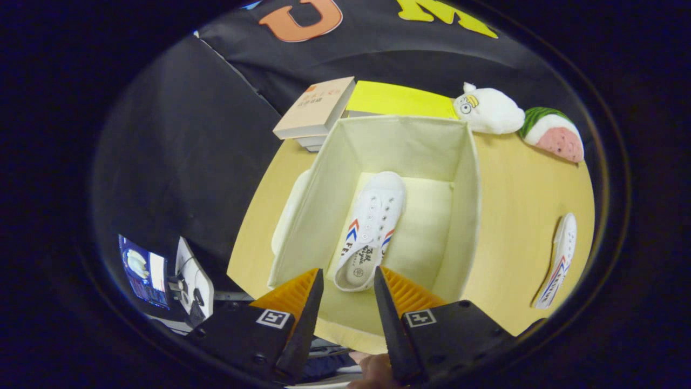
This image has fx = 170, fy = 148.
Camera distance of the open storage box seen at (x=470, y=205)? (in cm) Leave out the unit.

16.1

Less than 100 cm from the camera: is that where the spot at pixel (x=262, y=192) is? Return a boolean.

true

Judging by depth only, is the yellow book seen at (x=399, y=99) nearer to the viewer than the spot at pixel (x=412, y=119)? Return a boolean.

false

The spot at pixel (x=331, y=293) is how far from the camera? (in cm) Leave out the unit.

22.4

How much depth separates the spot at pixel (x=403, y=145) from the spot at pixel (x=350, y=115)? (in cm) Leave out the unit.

9.3

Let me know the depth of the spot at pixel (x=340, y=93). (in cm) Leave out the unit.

37.5

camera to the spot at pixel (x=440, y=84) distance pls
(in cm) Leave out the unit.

41.3

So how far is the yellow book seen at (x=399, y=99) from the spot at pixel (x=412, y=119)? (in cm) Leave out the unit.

22.2

